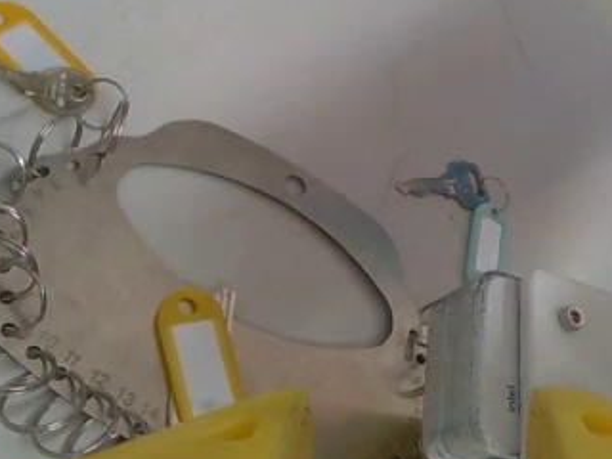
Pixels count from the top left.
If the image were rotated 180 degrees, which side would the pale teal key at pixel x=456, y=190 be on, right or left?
left
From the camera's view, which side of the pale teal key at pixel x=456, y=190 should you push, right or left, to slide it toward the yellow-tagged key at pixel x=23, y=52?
right
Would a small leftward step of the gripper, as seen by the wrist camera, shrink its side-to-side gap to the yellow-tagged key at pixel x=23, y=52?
yes
